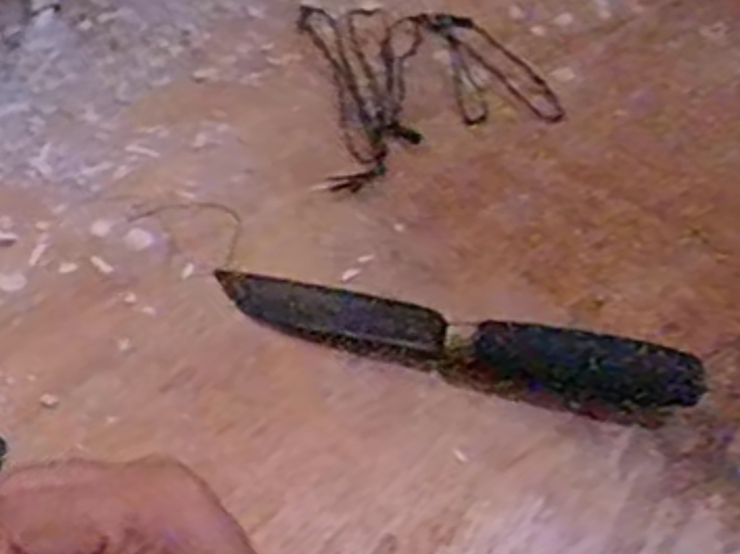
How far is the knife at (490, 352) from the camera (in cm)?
53.7
